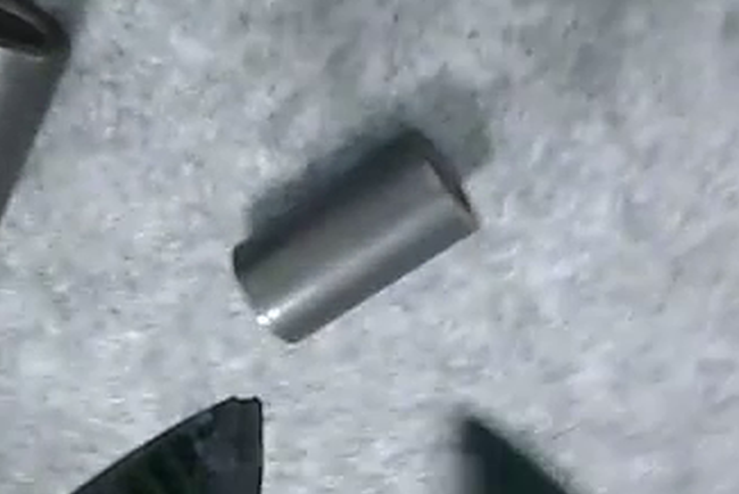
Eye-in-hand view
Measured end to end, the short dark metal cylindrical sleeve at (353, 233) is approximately 0.04 m.
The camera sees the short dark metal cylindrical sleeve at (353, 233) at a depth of 0.16 m.
